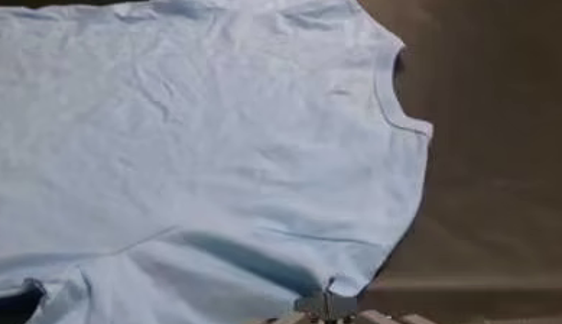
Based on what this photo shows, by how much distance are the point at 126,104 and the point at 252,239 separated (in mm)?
204

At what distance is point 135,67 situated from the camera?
0.48 m

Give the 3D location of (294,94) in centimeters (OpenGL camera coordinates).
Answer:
(1.2, 5.9, -42.6)

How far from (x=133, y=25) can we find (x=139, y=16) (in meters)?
0.02

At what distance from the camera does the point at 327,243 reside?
29.7 cm

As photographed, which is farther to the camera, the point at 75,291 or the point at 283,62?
the point at 283,62

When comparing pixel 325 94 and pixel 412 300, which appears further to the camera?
pixel 325 94

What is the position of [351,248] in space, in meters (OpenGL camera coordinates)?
(0.044, -0.053, -0.291)

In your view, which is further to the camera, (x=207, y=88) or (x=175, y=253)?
(x=207, y=88)

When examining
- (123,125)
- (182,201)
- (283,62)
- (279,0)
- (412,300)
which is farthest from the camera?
(279,0)

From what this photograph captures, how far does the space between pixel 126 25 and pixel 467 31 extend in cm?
37.9

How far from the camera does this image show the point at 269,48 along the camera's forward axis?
49.7 centimetres

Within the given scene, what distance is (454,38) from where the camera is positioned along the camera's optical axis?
50.6 cm

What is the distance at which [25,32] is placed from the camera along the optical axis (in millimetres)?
547

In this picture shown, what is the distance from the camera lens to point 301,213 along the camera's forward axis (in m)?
0.31

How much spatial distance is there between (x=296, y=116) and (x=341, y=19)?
7.26 inches

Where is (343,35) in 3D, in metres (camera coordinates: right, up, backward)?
(0.066, 0.133, -0.508)

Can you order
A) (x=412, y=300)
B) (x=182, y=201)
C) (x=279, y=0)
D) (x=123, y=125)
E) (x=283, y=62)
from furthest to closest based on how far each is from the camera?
(x=279, y=0)
(x=283, y=62)
(x=123, y=125)
(x=182, y=201)
(x=412, y=300)

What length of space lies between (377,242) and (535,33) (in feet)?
1.17

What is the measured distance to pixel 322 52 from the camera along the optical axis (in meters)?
0.48

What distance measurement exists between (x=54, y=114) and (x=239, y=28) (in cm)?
21.6

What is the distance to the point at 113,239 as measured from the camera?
0.31 metres

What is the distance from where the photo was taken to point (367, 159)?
0.36 metres
